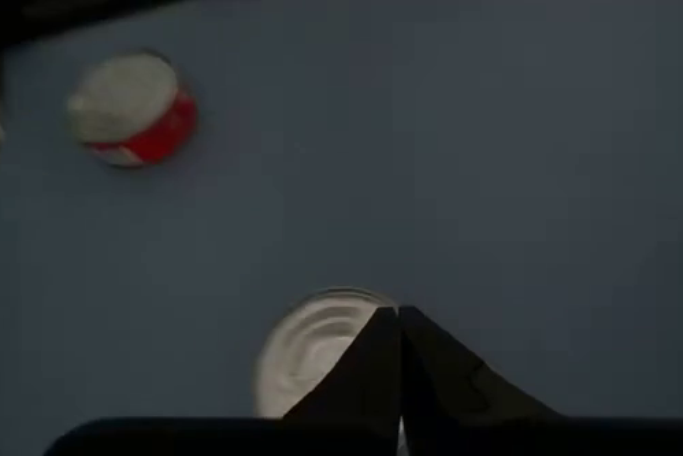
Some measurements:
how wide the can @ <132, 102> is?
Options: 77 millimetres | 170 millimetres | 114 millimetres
77 millimetres
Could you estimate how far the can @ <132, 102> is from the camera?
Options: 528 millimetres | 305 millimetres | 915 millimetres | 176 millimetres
305 millimetres
